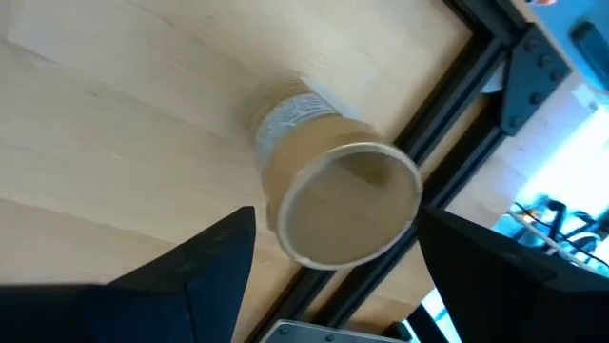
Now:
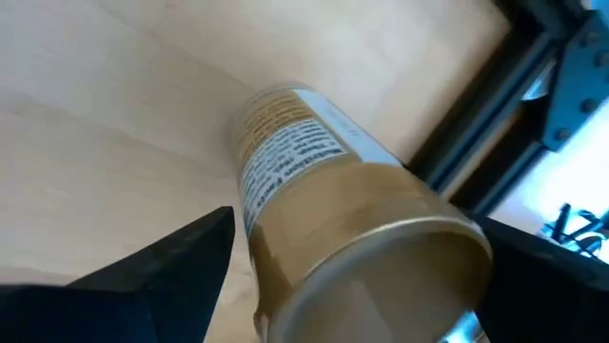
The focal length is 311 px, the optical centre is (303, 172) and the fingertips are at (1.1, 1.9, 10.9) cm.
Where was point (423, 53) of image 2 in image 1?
[403, 53]
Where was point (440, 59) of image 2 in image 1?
[417, 58]
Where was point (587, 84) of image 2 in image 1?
[534, 80]
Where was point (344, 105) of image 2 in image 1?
[338, 92]
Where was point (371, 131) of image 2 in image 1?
[362, 114]
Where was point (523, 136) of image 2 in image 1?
[487, 123]
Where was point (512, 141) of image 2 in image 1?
[478, 127]
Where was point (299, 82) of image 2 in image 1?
[296, 71]
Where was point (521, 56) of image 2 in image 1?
[479, 57]
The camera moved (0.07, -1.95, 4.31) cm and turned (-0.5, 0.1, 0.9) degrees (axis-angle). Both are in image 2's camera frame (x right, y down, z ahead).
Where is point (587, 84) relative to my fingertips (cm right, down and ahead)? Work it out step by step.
Match in image 1: (534, 80)
Lens distortion: small
With the camera's turn undone = (534, 80) rotated by (0.5, -0.1, -0.9) degrees = (532, 74)
Parallax in x = 532 − 587 = -55 px
Pixels from centre = 532 − 303 = 229 px
Depth = (focal length × move right − pixels from centre × move ahead) / parallax = (311 × 0.07 − 229 × 4.31) / (-55) = (21.77 − 986.99) / (-55) = -965.22 / (-55) = 17.5 cm
Right of the camera ≈ 16.2 cm
Down from the camera ≈ -5.0 cm
Offset = (right, down, depth) − fingertips = (16.2, -5.0, 17.5) − (1.1, 1.9, 10.9) = (15.1, -6.9, 6.6) cm
Between the fingers? no
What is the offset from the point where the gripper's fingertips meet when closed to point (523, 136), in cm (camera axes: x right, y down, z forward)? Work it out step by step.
Match in image 1: (487, 123)
Lens distortion: small
With the camera's turn undone = (487, 123) rotated by (0.5, -0.1, -0.9) degrees = (486, 117)
Parallax in x = 486 − 523 = -37 px
Pixels from centre = 486 − 303 = 183 px
Depth = (focal length × move right − pixels from centre × move ahead) / parallax = (311 × 0.07 − 183 × 4.31) / (-37) = (21.77 − 788.73) / (-37) = -766.96 / (-37) = 20.7 cm
Right of the camera ≈ 14.9 cm
Down from the camera ≈ -2.4 cm
Offset = (right, down, depth) − fingertips = (14.9, -2.4, 20.7) − (1.1, 1.9, 10.9) = (13.8, -4.3, 9.8) cm
Between the fingers? no
